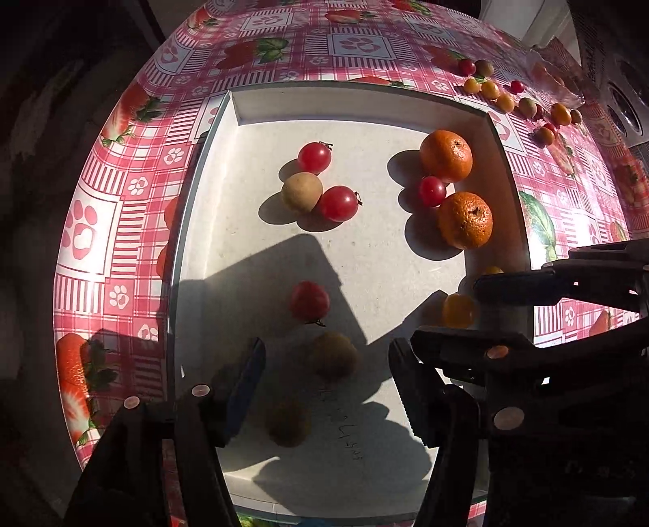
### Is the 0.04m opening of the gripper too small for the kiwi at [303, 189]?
No.

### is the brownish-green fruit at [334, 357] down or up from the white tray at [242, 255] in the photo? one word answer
Down.

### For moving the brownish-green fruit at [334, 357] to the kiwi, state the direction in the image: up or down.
Up.

